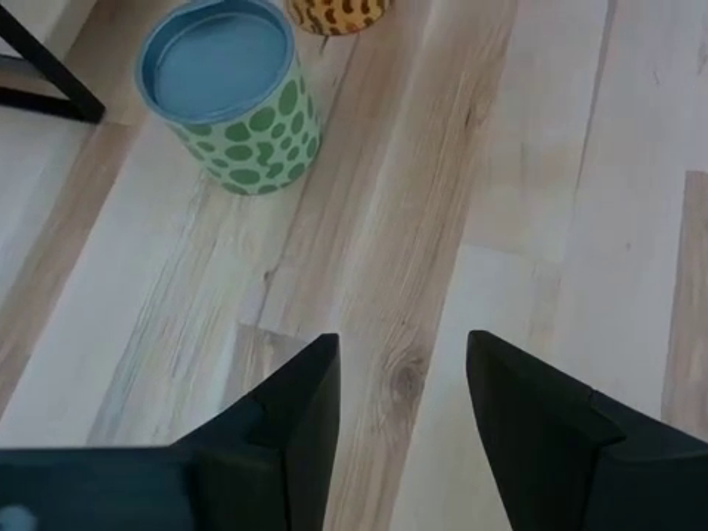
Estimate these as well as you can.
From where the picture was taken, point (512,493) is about 0.082 m away.
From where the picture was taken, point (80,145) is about 0.256 m away.
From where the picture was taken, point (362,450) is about 0.187 m away.
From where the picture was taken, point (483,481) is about 0.178 m away.
